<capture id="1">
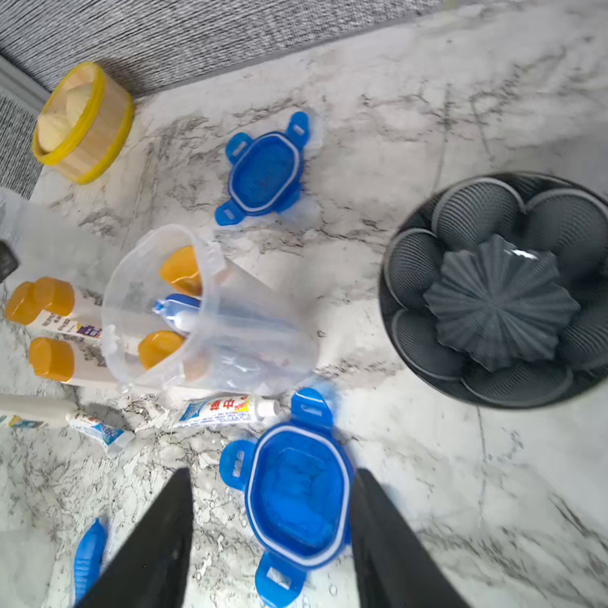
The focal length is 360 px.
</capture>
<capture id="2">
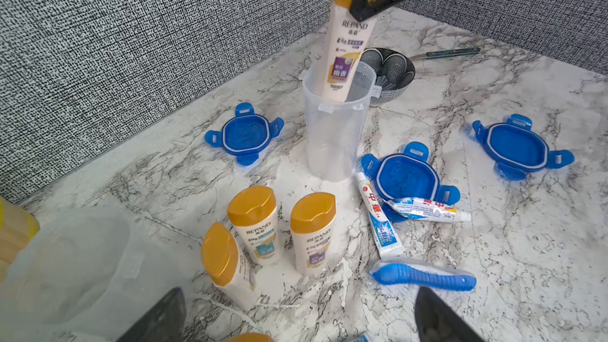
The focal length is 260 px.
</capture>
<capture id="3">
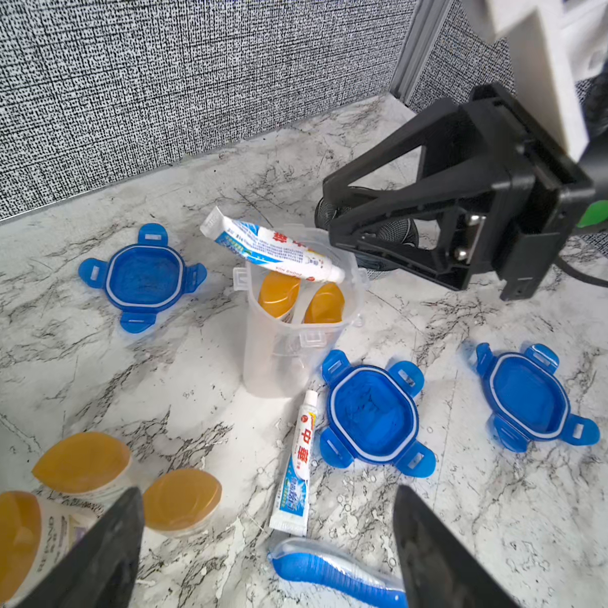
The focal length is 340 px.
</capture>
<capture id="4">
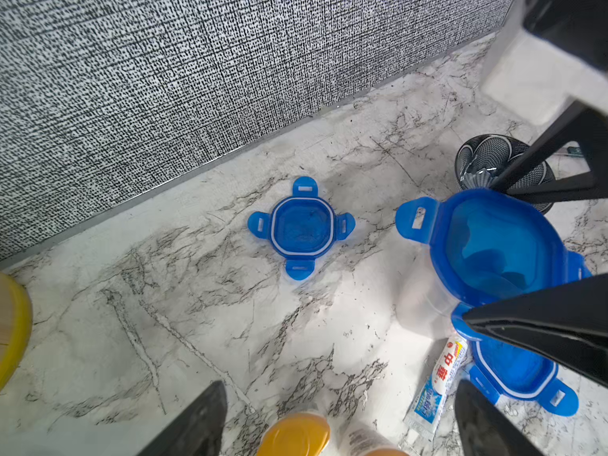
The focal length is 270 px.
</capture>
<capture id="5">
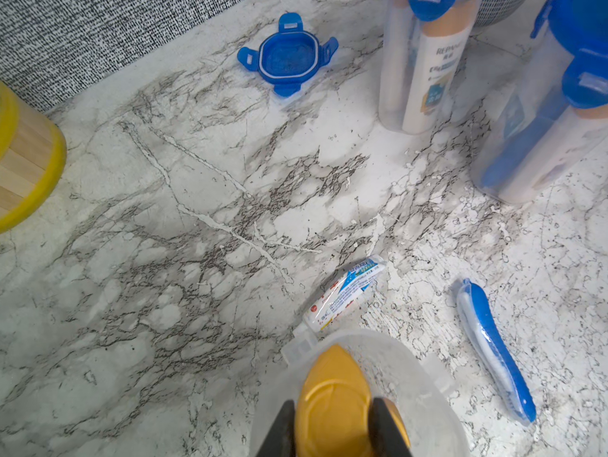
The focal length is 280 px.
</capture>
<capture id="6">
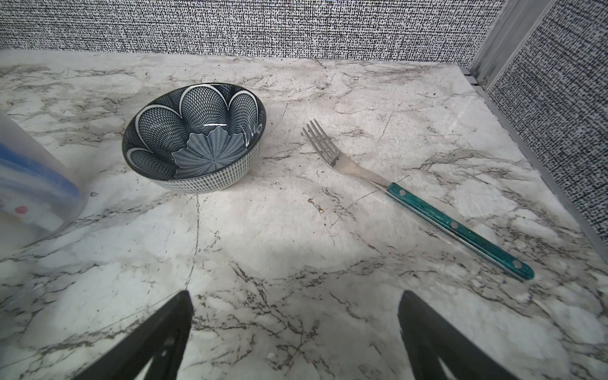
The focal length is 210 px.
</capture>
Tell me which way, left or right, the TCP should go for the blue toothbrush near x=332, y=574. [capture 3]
Right.
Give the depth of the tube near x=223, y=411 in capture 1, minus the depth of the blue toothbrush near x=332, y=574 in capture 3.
55 millimeters.
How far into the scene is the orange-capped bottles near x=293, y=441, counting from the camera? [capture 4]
145 millimeters.
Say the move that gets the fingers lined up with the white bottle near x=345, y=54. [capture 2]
Right by 48 millimeters; up by 57 millimeters.
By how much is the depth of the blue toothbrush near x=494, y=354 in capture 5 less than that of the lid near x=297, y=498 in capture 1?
40 millimeters.
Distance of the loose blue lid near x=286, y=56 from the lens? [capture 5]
347 millimeters.
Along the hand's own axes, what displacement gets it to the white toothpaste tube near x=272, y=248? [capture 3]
Right by 7 millimeters; up by 26 millimeters; forward by 138 millimeters.
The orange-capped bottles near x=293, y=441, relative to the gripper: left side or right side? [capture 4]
Left.
